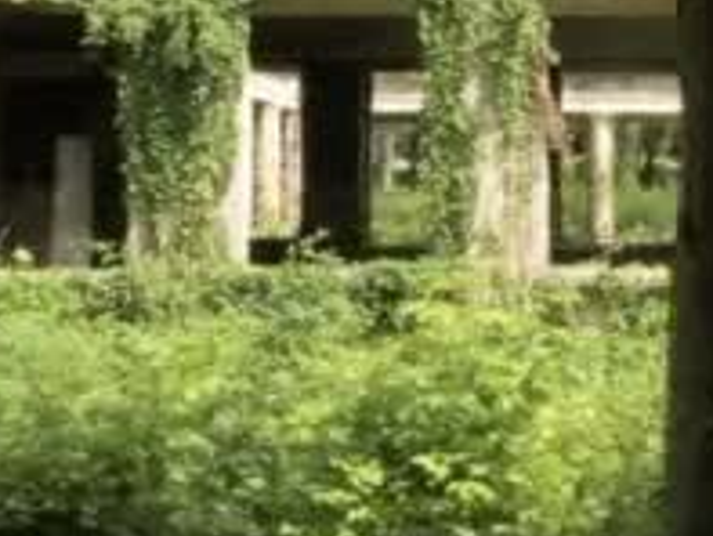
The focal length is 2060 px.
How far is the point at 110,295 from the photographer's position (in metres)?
17.0

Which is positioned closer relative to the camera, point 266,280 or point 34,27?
point 266,280

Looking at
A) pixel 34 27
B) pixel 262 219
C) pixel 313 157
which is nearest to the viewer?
pixel 34 27

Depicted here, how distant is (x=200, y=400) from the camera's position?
8563 millimetres

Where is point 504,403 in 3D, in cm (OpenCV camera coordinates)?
(61, 56, 850)

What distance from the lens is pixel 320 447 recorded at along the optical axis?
8.13 meters

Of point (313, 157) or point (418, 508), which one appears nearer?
point (418, 508)

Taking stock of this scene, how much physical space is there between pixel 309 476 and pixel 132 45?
10.2 metres

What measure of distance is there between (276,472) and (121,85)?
10502 mm

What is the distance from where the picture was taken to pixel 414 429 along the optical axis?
833 centimetres

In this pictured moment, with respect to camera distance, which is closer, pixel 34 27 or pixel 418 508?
pixel 418 508

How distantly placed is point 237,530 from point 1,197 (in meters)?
15.0

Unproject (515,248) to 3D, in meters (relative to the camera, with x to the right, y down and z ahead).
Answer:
(1.35, -0.17, 17.50)

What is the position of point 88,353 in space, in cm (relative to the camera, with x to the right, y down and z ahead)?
(-126, 40, 998)

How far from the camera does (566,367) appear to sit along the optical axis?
37.5ft

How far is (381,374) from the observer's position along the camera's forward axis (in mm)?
9280

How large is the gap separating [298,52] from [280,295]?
661 cm

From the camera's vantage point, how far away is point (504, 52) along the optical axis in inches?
678

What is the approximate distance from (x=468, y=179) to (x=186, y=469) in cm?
1022

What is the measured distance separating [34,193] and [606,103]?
14.0 metres

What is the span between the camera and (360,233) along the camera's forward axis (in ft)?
79.7

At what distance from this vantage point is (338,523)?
7.51 metres

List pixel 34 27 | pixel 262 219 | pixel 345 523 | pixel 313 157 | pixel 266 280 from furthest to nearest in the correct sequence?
pixel 262 219, pixel 313 157, pixel 34 27, pixel 266 280, pixel 345 523
